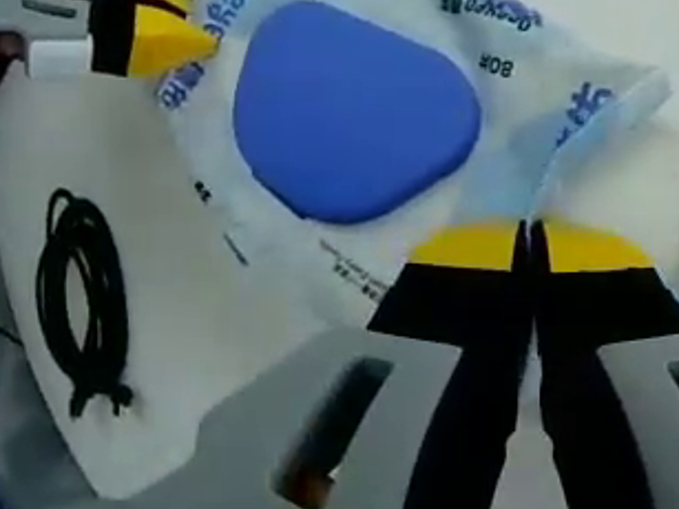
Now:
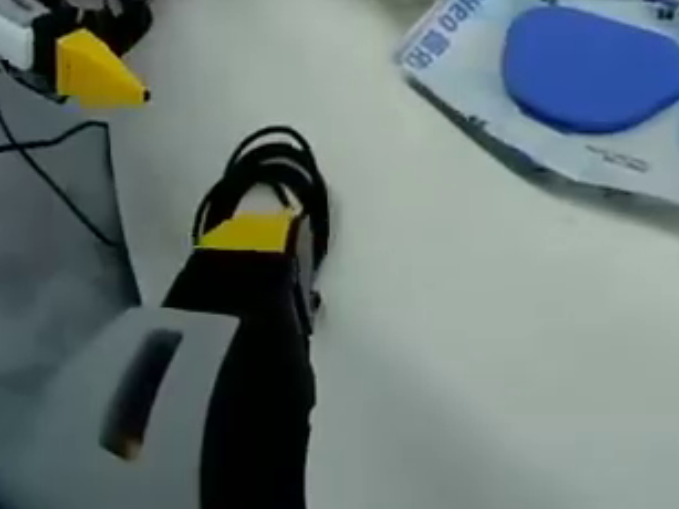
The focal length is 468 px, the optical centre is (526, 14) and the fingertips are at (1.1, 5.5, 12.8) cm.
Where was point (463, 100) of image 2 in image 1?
[200, 156]
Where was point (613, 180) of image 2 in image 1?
[340, 310]
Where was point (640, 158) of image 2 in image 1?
[379, 276]
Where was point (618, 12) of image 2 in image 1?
[386, 5]
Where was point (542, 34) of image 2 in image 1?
[286, 52]
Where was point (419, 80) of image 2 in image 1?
[172, 125]
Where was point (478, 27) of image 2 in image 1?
[230, 47]
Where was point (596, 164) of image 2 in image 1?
[323, 279]
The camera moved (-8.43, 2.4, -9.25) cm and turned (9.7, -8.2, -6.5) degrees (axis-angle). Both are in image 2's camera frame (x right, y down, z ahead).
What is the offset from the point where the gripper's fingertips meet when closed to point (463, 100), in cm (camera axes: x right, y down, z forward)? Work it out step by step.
Same point in image 1: (200, 156)
Lens distortion: too large to triangulate
Estimated depth ≈ 24.9 cm
Right of the camera = (x - centre x) × depth / focal length = (463 - 526) × 24.9 / 468 = -3.4 cm
Down from the camera = (y - centre y) × depth / focal length = (100 - 14) × 24.9 / 468 = 4.6 cm
From the fingertips = (right, down, depth) - fingertips = (-3.4, 4.6, 24.9) - (1.1, 5.5, 12.8) = (-4.5, -0.9, 12.1) cm
If I closed now, would that point be between the fingertips? no
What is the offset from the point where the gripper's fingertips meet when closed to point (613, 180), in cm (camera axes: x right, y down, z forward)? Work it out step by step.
Same point in image 1: (340, 310)
Lens distortion: too large to triangulate
Estimated depth ≈ 19.1 cm
Right of the camera ≈ 3.8 cm
Down from the camera ≈ 7.1 cm
From the fingertips = (right, down, depth) - fingertips = (3.8, 7.1, 19.1) - (1.1, 5.5, 12.8) = (2.7, 1.6, 6.3) cm
If I closed now, would that point be between the fingertips? no
